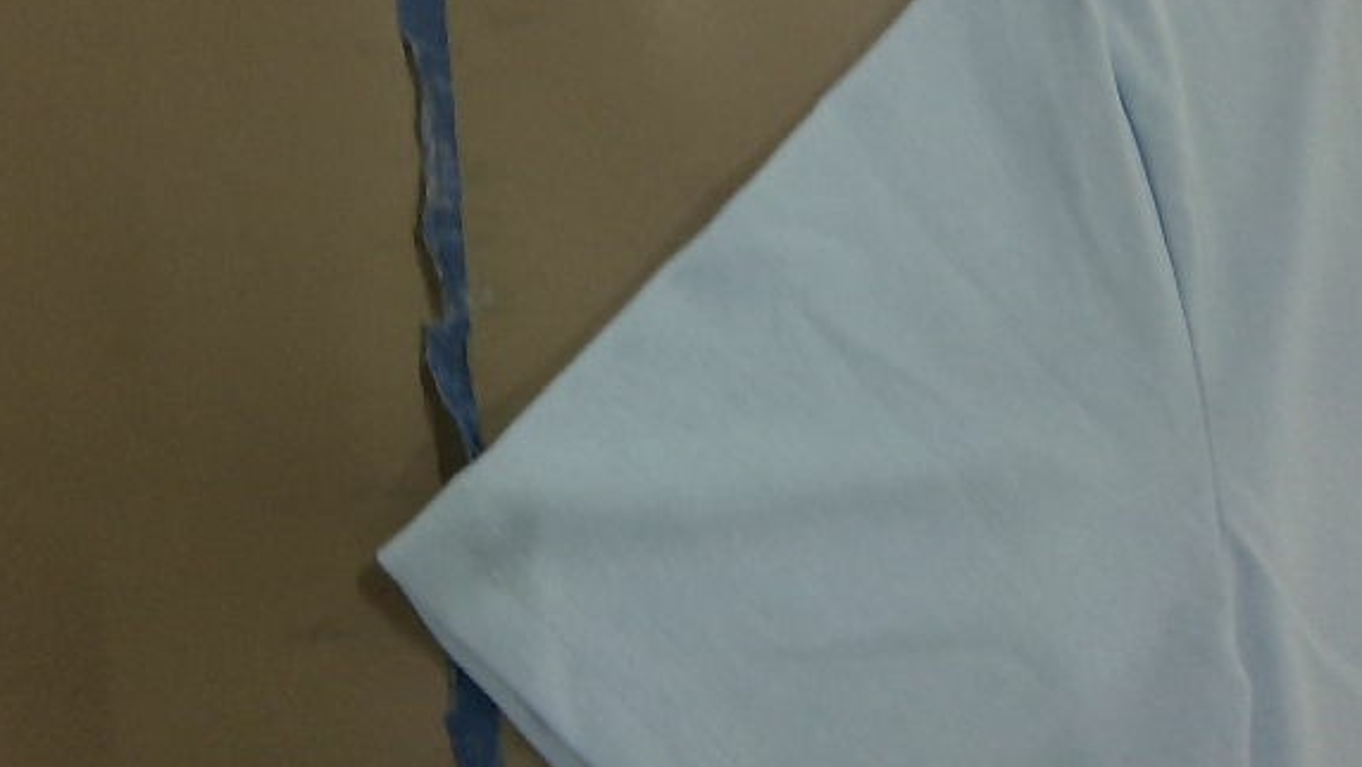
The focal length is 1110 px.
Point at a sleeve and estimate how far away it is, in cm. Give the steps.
Location: (846, 539)
Opposite edges: (706, 229), (1242, 747)
Apparent size = sqrt((1242 - 706)^2 + (747 - 229)^2) = 745 px
Actual size ≈ 16.5 cm
Depth = focal length * actual size / apparent size = 1110 * 16.5 / 745 = 24.6 cm
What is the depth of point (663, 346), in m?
0.229
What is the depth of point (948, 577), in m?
0.234
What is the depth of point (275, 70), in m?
0.220
